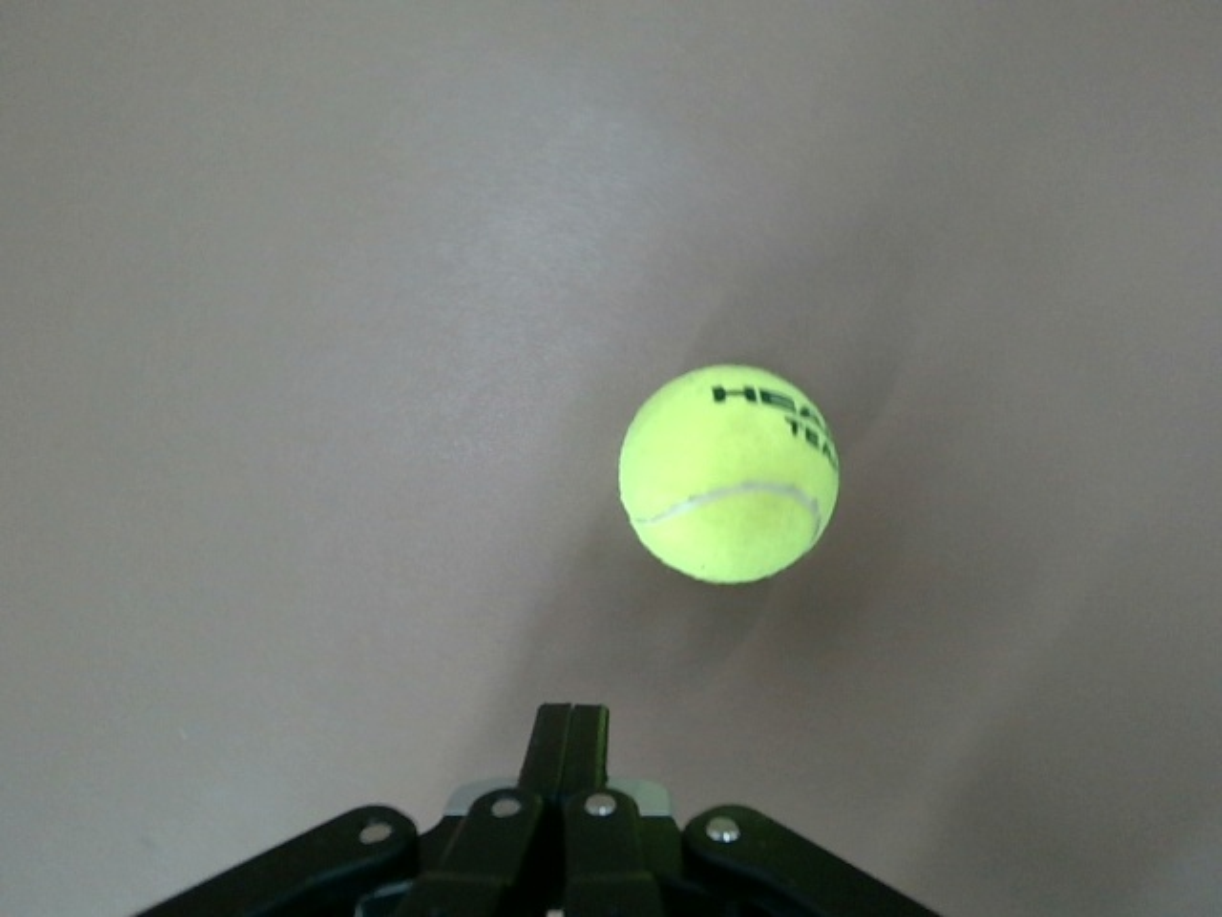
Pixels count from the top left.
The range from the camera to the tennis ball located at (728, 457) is 20.9 centimetres.
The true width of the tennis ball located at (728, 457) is 6.5 centimetres.
